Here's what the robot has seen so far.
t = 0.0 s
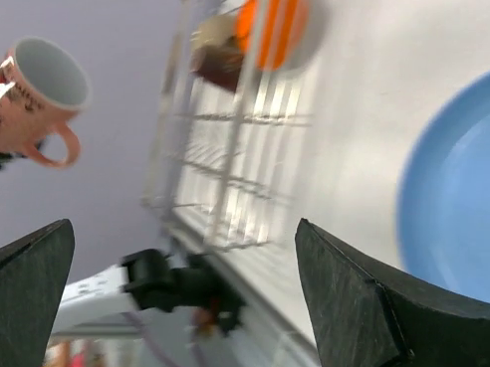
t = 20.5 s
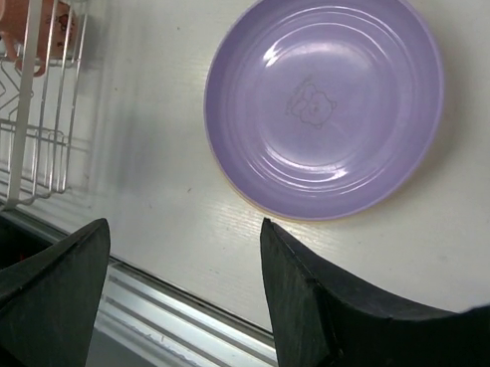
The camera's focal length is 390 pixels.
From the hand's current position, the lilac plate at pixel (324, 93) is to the right.
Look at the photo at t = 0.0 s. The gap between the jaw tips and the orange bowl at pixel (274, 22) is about 16.5 inches.
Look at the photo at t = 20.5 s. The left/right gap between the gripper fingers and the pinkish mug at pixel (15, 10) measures 7.6 inches left.
